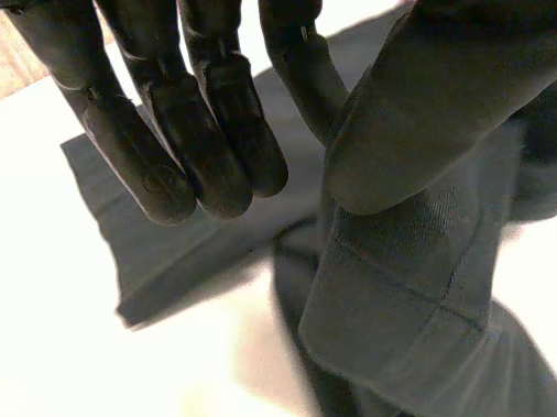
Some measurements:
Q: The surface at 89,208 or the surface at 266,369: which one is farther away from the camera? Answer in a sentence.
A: I'd go with the surface at 89,208.
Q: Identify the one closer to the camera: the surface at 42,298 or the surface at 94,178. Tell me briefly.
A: Going with the surface at 42,298.
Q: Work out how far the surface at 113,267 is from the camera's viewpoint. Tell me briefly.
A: About 33.5 cm.
